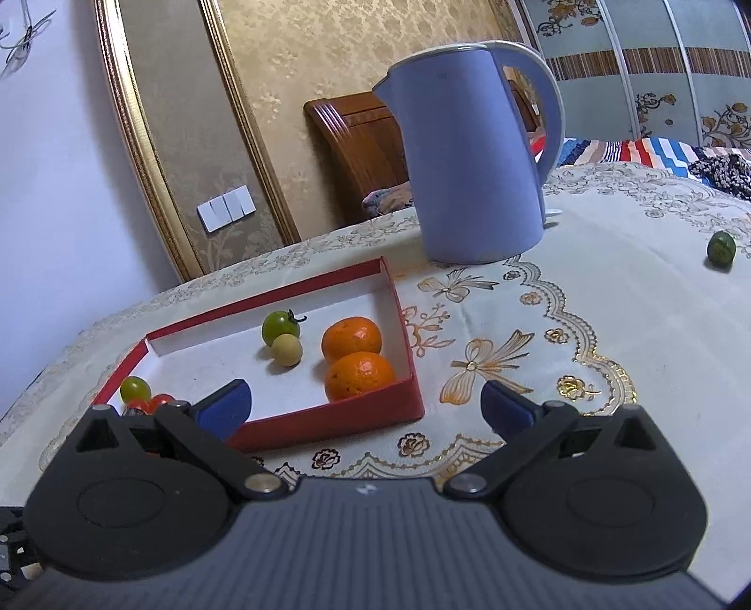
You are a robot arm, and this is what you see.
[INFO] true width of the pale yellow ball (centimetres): 2.7
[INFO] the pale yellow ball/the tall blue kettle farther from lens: tall blue kettle
